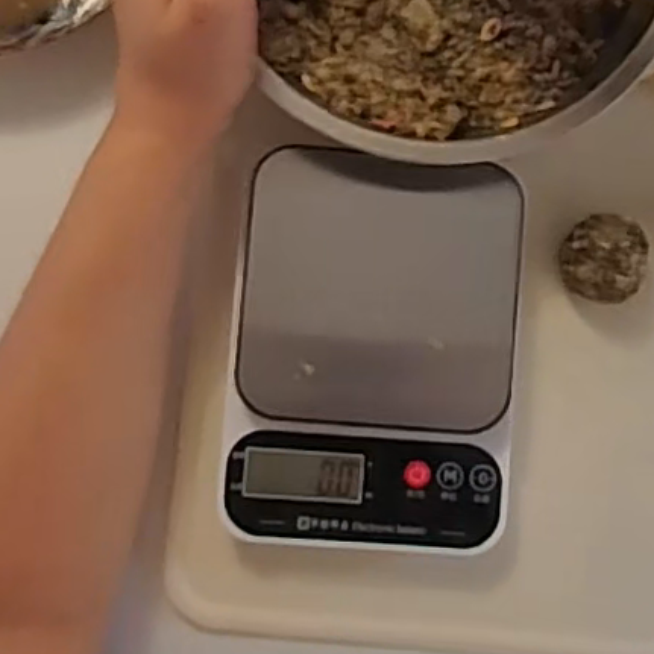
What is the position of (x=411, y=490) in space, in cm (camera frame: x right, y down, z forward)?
(3.9, 7.4, 41.0)

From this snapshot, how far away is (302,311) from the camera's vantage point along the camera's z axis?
0.399m

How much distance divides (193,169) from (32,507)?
148 millimetres

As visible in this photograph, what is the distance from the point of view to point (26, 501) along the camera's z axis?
358 millimetres

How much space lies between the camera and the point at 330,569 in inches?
17.05

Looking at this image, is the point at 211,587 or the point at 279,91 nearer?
the point at 279,91

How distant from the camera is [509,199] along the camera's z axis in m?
0.398

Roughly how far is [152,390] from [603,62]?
243 millimetres

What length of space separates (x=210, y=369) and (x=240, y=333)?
0.133 feet

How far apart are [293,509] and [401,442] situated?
0.187 feet

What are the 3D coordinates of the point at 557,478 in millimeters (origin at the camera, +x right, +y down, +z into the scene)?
(110, 72, 426)

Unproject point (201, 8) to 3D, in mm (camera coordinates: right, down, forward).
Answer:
(-45, -115, 325)

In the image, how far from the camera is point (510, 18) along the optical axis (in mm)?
383

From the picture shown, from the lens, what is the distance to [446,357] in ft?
1.309

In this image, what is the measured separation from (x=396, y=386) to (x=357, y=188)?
90 millimetres

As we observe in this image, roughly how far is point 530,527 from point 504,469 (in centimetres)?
3.9

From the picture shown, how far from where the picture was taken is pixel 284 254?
1.306ft

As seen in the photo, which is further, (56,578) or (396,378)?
(396,378)

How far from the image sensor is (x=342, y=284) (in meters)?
0.401

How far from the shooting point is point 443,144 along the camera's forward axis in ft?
1.231

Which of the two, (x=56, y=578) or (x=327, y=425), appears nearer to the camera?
(x=56, y=578)
